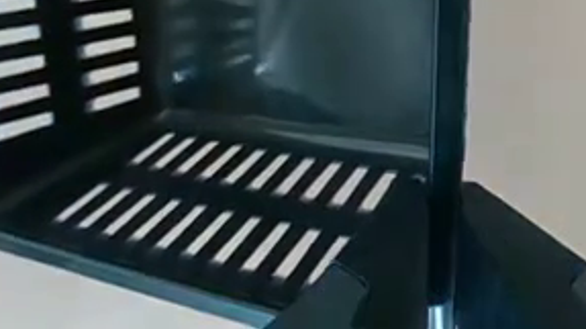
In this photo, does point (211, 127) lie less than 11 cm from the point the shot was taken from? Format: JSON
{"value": false}
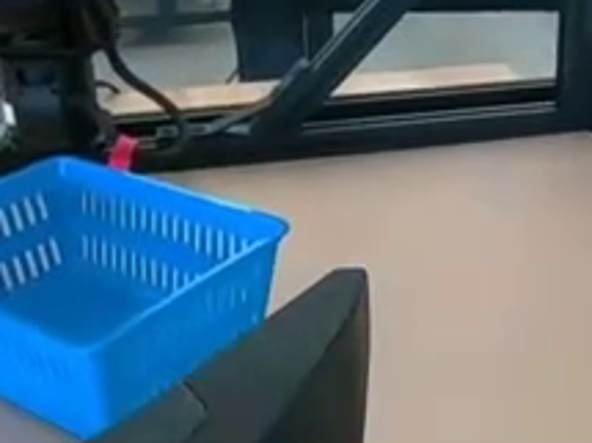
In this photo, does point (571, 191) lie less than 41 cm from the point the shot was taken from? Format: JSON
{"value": false}
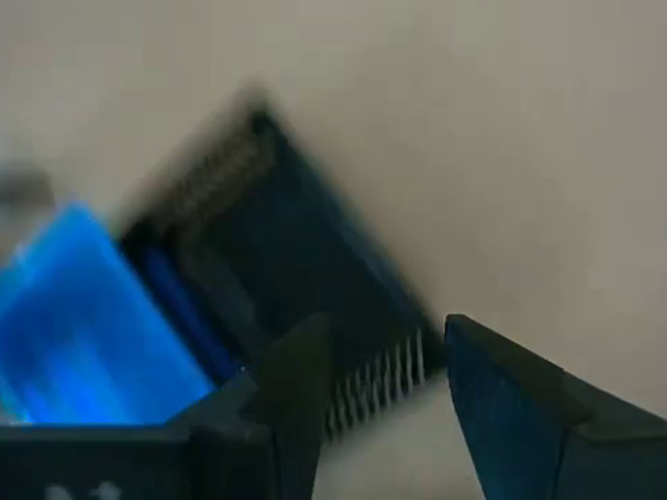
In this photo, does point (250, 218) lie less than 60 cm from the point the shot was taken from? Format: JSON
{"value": true}
